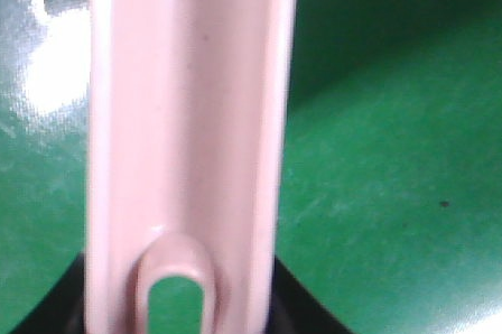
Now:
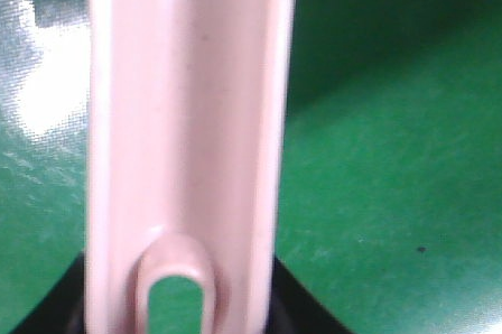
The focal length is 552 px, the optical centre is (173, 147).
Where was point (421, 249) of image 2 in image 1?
[444, 205]
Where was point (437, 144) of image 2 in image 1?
[466, 91]
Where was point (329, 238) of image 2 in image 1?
[349, 192]
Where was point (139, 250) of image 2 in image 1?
moved
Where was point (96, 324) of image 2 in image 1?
moved
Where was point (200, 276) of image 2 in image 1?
moved
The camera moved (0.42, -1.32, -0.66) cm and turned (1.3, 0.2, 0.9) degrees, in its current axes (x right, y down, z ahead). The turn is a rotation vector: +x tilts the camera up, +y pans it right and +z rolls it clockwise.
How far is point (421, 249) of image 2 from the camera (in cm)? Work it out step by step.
In image 1: (444, 205)
Lens distortion: small
With the camera's turn undone = (444, 205) rotated by (-1.3, -0.2, -0.9) degrees = (443, 213)
Disparity in y = 213 - 249 = -36 px
Pixels from centre = 213 - 147 = 66 px
Depth = (focal length * move down - pixels from centre * move ahead) / disparity = (552 * (-1.32) - 66 * (-0.66)) / (-36) = (-728.64 - (-43.56)) / (-36) = -685.08 / (-36) = 19.0 cm
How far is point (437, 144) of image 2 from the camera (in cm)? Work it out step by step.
In image 1: (466, 91)
Lens distortion: small
With the camera's turn undone = (466, 91) rotated by (-1.3, -0.2, -0.9) degrees = (462, 99)
Disparity in y = 99 - 144 = -45 px
Pixels from centre = 99 - 147 = -48 px
Depth = (focal length * move down - pixels from centre * move ahead) / disparity = (552 * (-1.32) - (-48) * (-0.66)) / (-45) = (-728.64 - 31.68) / (-45) = -760.32 / (-45) = 16.9 cm
